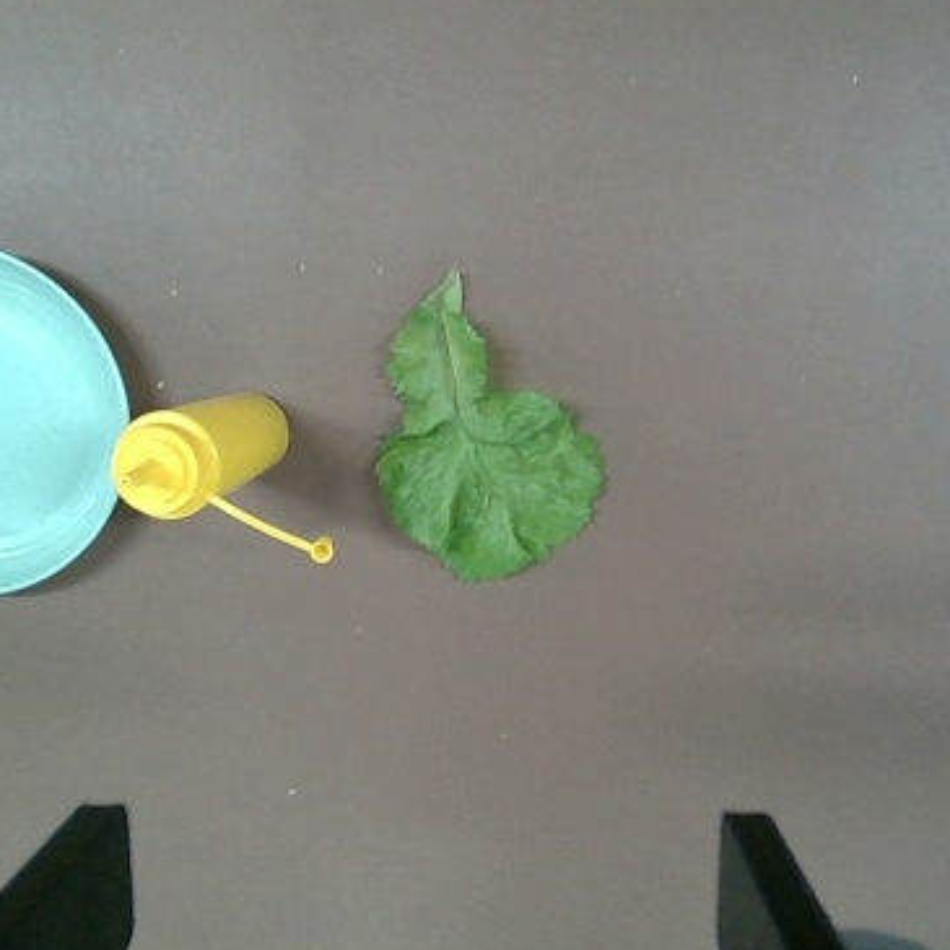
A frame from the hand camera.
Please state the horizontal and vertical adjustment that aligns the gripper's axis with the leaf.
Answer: Right by 0.009 m and up by 0.009 m.
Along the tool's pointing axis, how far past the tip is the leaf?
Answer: 0.407 m.
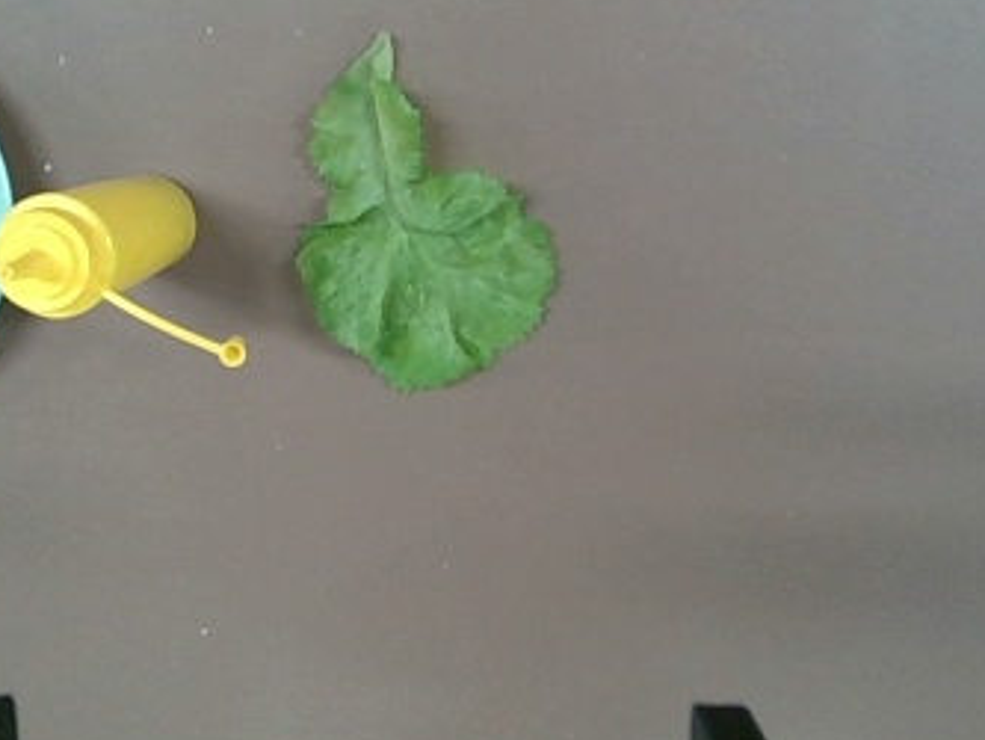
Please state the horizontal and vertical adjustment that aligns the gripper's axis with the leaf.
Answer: Right by 0.009 m and up by 0.034 m.
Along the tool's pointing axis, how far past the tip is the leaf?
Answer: 0.407 m.
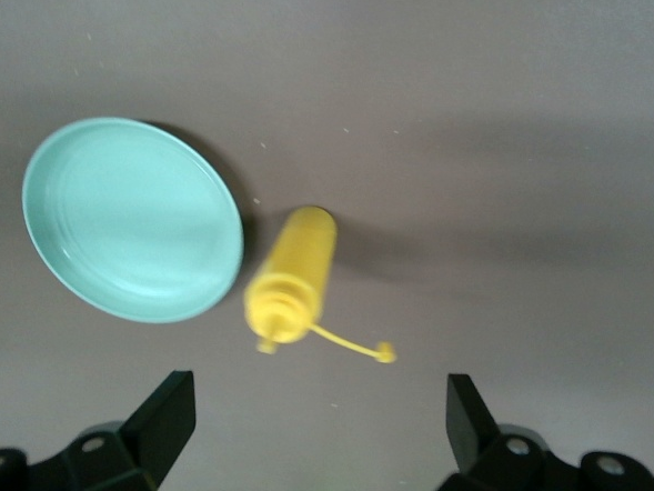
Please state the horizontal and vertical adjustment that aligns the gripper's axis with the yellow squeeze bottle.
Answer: Left by 0.030 m and up by 0.008 m.
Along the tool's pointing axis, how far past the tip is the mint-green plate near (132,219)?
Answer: 0.250 m.
